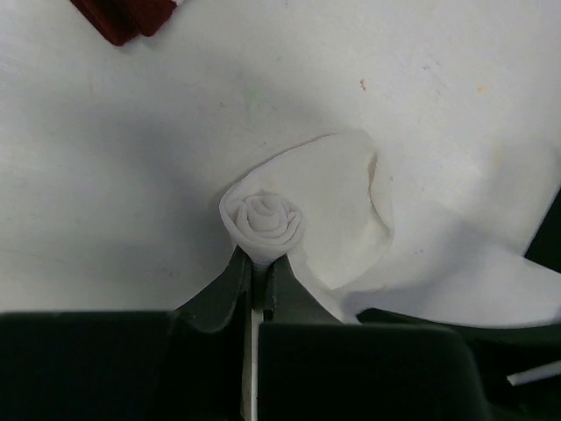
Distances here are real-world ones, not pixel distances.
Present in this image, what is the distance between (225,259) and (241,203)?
3.9 centimetres

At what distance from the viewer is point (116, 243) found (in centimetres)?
13.8

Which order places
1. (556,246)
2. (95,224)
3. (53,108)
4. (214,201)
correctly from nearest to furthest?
(53,108)
(95,224)
(214,201)
(556,246)

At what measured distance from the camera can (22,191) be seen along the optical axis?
0.377 feet

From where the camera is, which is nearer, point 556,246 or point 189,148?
point 189,148

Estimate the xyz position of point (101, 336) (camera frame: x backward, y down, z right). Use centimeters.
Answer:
(-3.2, 1.2, -1.7)

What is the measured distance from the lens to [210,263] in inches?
6.51

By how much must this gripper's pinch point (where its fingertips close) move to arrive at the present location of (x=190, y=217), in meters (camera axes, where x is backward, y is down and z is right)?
(-0.002, -0.015, -0.033)

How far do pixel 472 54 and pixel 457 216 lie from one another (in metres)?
0.121

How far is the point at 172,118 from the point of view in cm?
13.2

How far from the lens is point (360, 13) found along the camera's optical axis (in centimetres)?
15.7

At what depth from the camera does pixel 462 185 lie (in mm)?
260

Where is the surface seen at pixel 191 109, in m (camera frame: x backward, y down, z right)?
(-0.134, -0.040, -0.034)

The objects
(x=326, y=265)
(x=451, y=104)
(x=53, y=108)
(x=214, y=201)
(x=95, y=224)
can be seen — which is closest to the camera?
(x=53, y=108)

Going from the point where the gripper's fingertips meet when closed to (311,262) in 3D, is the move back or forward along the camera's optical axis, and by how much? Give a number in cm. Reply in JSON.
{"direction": "forward", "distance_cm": 3.6}

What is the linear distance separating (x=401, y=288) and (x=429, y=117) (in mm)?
132

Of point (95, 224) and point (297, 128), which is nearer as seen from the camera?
point (95, 224)

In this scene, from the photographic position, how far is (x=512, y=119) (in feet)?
0.859

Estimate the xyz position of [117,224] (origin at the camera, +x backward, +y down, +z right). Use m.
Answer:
(-0.136, 0.005, -0.064)

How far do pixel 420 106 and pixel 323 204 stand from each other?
88 mm

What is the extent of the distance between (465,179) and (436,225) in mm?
41

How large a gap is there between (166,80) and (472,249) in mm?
296

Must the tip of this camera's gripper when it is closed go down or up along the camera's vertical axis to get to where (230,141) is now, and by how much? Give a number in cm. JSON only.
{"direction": "up", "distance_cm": 4.8}

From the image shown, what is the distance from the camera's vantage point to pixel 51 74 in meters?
0.107

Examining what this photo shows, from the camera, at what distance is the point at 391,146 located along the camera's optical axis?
0.202m

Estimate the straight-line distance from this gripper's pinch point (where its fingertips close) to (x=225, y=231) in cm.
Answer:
2.6

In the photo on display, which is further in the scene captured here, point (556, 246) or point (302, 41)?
point (556, 246)
